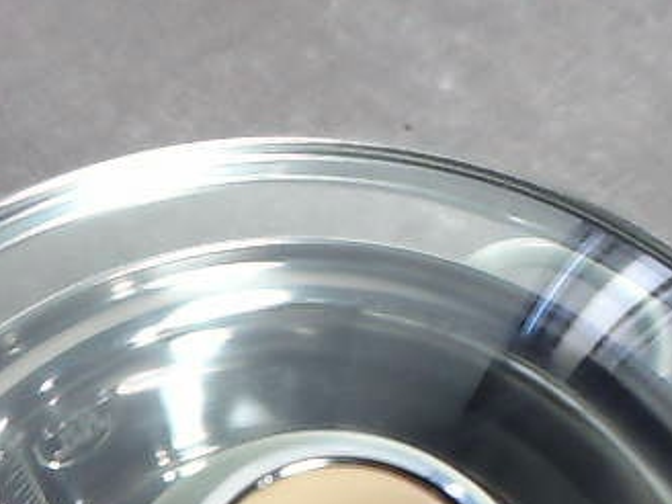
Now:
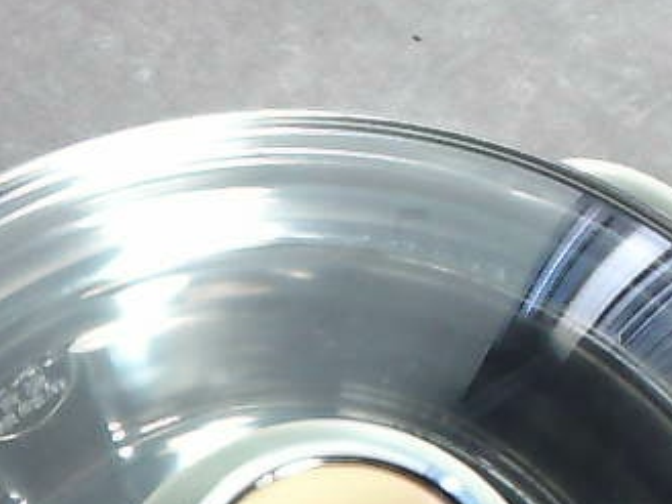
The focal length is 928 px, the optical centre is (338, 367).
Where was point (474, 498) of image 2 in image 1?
moved
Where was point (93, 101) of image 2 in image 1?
hidden
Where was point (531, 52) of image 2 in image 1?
[509, 138]
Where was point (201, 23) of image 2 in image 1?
[219, 115]
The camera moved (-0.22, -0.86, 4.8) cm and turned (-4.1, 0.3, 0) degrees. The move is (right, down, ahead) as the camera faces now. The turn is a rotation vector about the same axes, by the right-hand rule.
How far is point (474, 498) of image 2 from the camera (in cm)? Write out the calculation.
In image 1: it moved, so can't triangulate
Depth by eye ≈ 11.4 cm
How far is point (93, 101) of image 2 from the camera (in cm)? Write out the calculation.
In image 1: hidden, so can't triangulate
Depth by eye ≈ 39.1 cm
